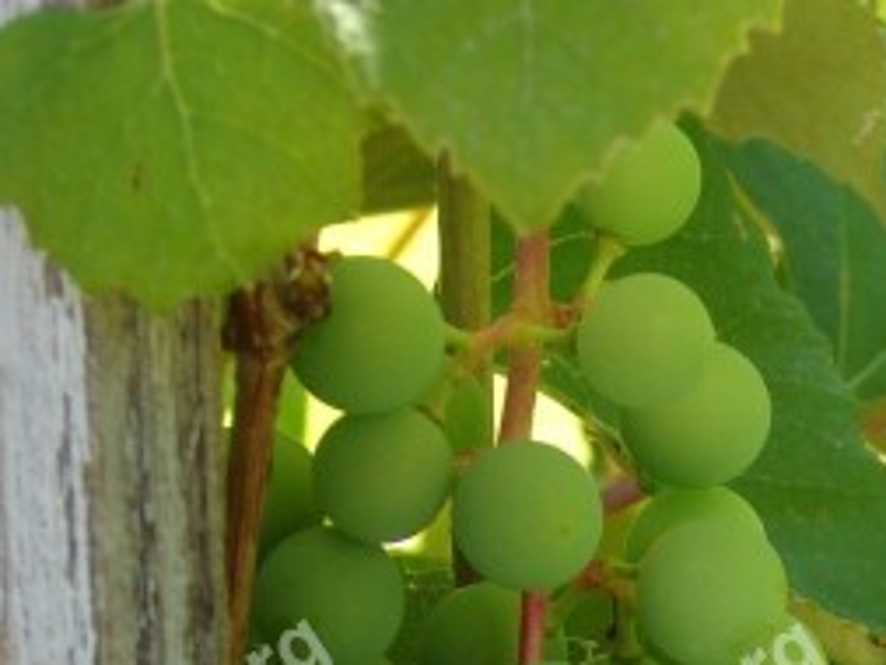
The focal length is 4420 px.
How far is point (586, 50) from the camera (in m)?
0.326
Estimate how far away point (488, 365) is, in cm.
37.4
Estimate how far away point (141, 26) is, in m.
0.338
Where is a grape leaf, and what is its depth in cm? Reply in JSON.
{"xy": [828, 474], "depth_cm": 43.4}
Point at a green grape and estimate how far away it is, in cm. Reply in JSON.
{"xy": [372, 341], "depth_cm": 36.2}
